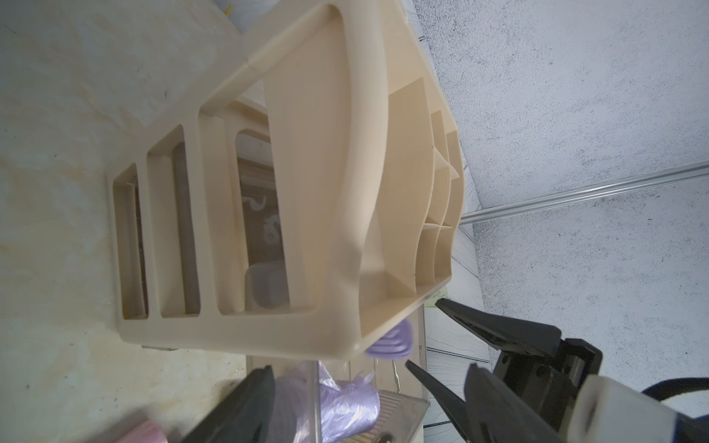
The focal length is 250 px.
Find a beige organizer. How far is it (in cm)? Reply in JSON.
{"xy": [358, 126], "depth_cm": 9.5}
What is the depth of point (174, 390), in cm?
25.1
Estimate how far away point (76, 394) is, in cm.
19.8
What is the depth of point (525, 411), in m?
0.069
